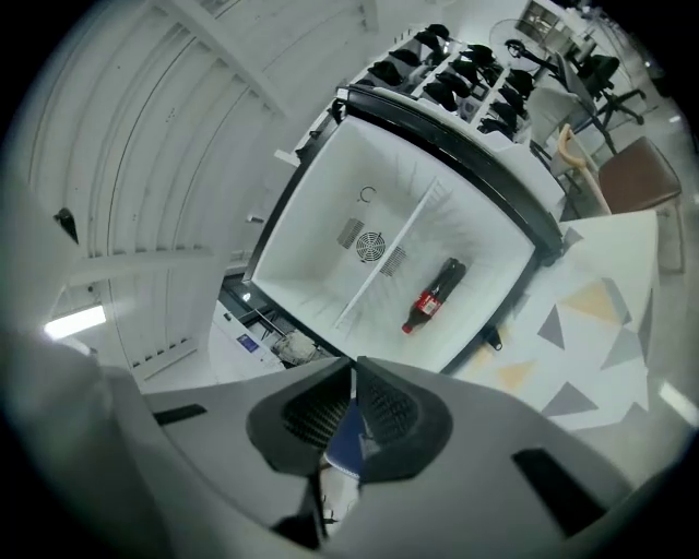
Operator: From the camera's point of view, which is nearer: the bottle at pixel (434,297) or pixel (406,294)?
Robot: bottle at pixel (434,297)
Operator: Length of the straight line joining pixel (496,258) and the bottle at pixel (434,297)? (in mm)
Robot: 173
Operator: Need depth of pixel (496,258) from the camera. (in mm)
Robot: 286
